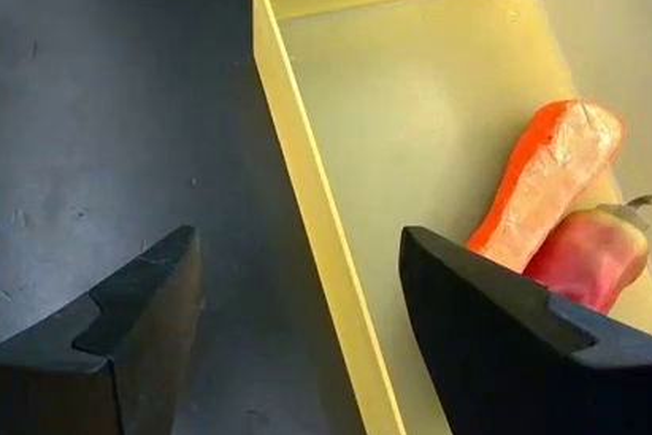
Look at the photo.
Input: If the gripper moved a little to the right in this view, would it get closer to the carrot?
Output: yes
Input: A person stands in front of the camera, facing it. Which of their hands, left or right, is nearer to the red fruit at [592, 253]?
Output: left
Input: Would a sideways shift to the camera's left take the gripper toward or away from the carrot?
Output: away from
